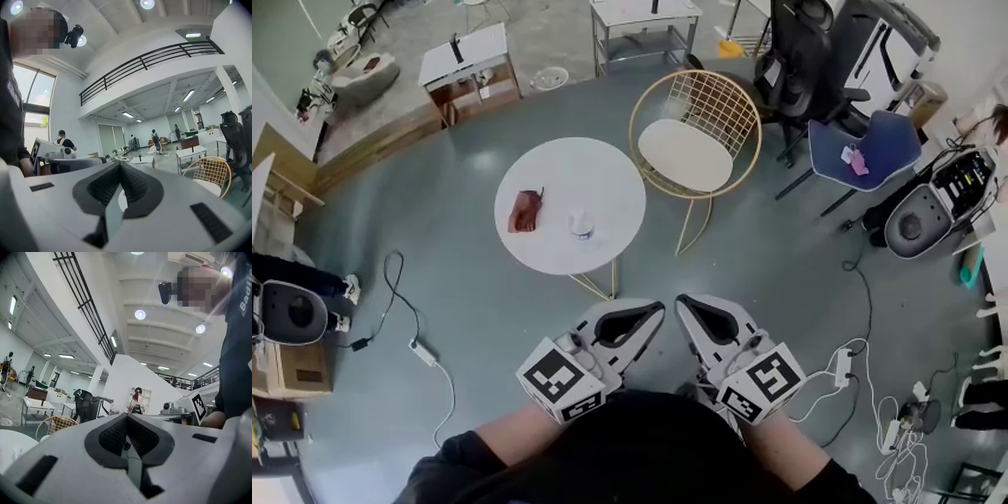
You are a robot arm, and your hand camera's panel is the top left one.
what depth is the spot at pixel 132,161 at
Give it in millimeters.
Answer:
1987 millimeters.
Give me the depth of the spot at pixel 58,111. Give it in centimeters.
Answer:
218.5 centimeters.
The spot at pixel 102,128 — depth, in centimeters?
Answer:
448.6 centimeters.
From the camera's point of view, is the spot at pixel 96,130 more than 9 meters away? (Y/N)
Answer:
N.
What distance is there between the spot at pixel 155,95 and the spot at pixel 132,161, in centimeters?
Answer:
275.5 centimeters.
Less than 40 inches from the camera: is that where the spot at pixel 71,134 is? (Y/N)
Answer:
N.
